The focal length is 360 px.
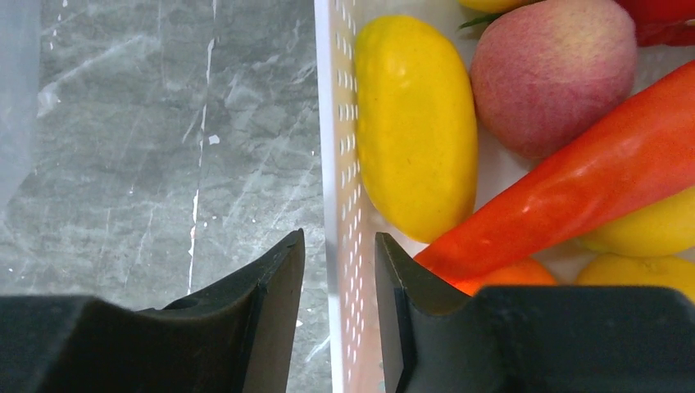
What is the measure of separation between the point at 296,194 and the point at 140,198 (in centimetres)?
11.5

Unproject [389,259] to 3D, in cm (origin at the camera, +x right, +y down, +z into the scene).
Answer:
(1.1, 2.0, 10.7)

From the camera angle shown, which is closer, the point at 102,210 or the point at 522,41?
the point at 522,41

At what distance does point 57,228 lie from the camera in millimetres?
267

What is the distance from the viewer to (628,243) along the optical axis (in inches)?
6.81

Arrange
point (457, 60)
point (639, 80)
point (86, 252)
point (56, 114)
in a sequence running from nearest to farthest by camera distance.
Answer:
point (457, 60) < point (639, 80) < point (56, 114) < point (86, 252)

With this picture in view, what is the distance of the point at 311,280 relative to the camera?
9.91 inches

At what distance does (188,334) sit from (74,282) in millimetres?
307

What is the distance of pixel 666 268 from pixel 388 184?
14.3cm

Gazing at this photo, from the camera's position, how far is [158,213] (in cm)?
25.4

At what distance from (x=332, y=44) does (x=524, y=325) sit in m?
0.13

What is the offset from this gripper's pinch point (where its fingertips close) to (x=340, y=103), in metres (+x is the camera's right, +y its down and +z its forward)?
(0.000, -0.058, 0.004)

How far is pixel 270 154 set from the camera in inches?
9.24

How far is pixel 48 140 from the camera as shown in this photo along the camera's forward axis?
25.1 cm

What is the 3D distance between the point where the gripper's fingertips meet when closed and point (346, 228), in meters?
0.02

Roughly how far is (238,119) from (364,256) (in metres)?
0.12

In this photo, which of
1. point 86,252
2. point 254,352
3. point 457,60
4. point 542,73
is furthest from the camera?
point 86,252

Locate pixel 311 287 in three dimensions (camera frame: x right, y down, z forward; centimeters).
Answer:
(-3.0, 6.6, 25.3)

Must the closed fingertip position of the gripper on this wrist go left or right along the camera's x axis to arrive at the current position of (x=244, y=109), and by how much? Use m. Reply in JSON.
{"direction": "left", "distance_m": 0.065}

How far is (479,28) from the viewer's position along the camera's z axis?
200 mm

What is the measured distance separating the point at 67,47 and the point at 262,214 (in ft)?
0.56

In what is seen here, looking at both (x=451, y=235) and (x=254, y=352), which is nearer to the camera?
(x=254, y=352)

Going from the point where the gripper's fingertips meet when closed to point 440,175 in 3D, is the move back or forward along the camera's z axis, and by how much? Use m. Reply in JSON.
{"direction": "forward", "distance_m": 0.021}

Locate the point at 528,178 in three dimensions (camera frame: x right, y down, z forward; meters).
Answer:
(0.076, -0.007, 0.155)

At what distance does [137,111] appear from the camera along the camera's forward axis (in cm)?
23.9

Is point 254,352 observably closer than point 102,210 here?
Yes

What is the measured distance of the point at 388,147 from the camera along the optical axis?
6.84 inches
